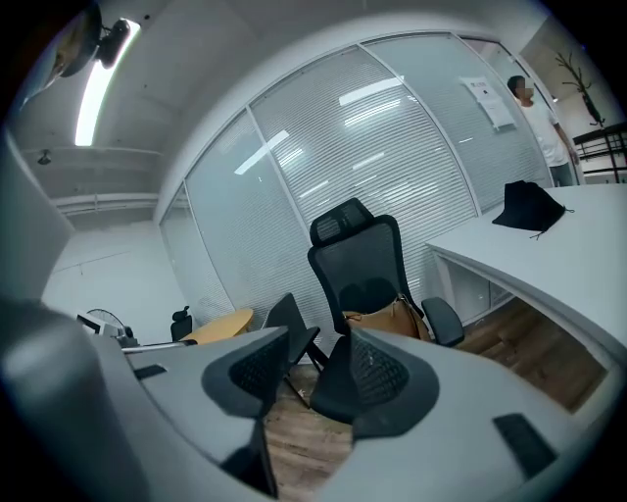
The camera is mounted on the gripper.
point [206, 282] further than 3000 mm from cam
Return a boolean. False
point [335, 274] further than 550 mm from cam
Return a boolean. True
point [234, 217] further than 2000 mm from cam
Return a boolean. False
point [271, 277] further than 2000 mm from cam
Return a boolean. False
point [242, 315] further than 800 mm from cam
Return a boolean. True
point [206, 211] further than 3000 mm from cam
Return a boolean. False
